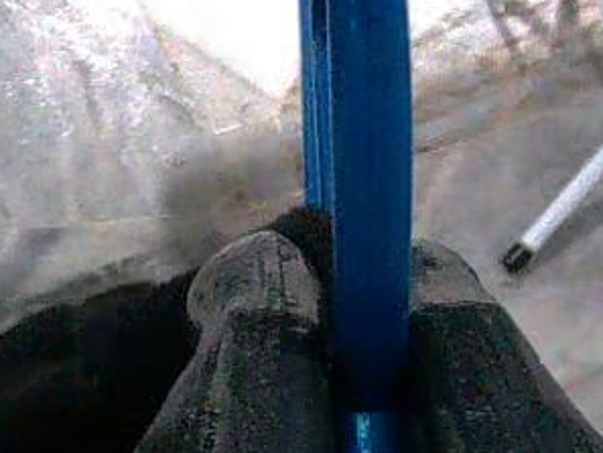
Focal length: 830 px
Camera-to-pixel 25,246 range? 28.6 in.
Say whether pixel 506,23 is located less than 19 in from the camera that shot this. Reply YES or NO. NO.
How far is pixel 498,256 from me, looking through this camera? 36.6 in.
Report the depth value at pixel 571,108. 40.6 in.
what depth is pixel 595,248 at 38.8 in.
